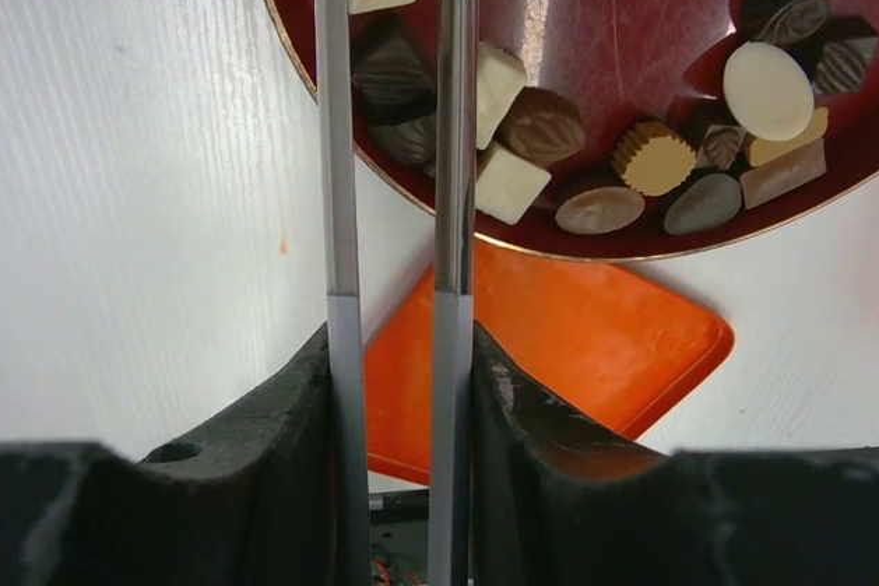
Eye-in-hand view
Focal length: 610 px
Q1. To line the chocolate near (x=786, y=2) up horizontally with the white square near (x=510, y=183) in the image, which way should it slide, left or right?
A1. Left

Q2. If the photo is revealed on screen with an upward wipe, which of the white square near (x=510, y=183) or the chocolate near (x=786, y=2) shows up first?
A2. The white square

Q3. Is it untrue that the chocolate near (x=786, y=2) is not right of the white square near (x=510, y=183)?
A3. Yes

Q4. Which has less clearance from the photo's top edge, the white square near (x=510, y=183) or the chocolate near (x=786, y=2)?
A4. The chocolate

